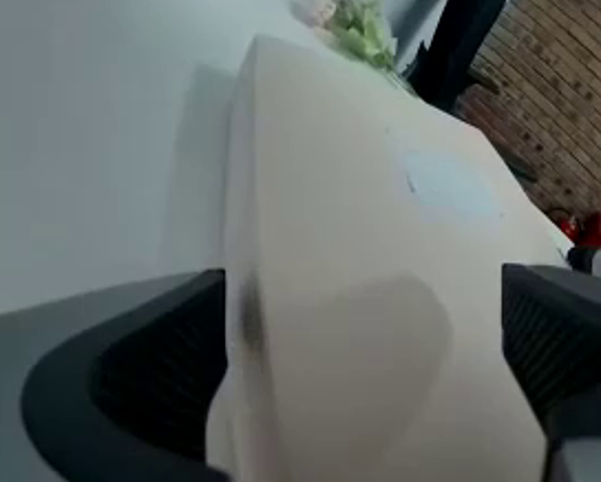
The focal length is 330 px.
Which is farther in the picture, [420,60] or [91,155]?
[420,60]

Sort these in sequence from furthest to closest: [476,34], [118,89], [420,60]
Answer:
[420,60] > [476,34] > [118,89]

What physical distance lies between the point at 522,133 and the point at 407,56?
2.398 ft

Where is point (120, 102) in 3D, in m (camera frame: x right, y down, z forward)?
(-0.118, -0.078, 0.195)

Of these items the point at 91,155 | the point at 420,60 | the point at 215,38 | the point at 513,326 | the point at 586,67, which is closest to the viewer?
the point at 513,326

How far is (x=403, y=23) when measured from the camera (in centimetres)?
88.0

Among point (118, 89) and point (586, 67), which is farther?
point (586, 67)

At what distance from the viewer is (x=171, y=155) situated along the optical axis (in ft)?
0.65

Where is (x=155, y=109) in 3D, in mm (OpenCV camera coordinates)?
(-98, -79, 206)

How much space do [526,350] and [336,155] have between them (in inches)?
4.16

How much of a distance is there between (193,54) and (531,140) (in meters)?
1.64

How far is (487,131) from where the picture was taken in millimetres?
1433

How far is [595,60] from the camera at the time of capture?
0.94m

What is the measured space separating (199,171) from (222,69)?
110 millimetres

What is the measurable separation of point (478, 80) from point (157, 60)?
4.344ft

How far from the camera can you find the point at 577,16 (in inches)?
34.74

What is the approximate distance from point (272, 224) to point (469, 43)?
2.690 feet

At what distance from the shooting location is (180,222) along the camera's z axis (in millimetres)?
184

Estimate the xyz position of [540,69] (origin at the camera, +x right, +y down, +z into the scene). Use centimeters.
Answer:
(108.5, -71.1, 111.4)

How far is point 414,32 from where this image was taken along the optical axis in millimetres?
1017

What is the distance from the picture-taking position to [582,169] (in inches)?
48.90

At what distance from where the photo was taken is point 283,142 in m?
0.13

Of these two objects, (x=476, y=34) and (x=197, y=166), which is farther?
(x=476, y=34)
